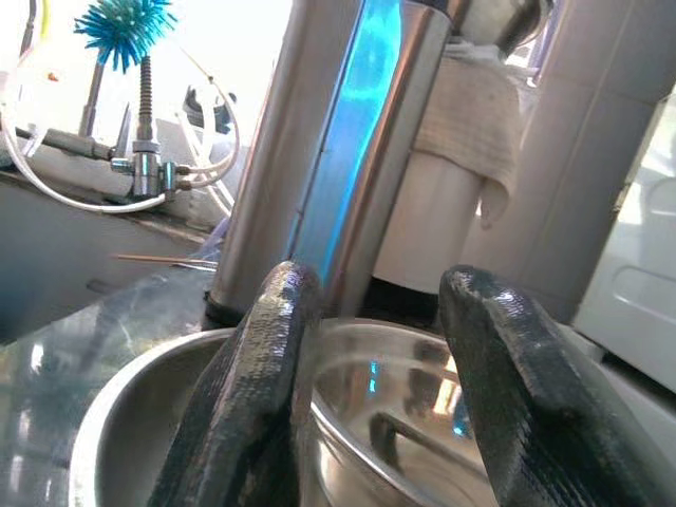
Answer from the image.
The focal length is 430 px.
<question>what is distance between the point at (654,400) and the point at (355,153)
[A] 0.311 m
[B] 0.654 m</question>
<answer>A</answer>
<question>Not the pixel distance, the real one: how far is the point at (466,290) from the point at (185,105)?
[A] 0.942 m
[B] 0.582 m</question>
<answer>B</answer>
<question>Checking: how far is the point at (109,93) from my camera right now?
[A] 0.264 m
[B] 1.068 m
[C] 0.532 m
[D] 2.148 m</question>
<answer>C</answer>
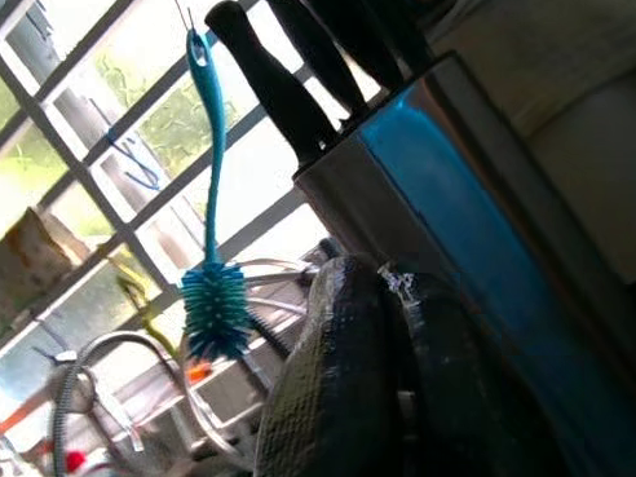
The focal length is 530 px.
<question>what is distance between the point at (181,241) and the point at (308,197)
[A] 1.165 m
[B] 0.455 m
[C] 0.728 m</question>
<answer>B</answer>
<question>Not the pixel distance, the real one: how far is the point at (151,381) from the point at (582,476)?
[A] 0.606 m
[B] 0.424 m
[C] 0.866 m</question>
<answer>A</answer>
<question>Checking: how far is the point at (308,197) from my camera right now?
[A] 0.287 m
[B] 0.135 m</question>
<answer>A</answer>
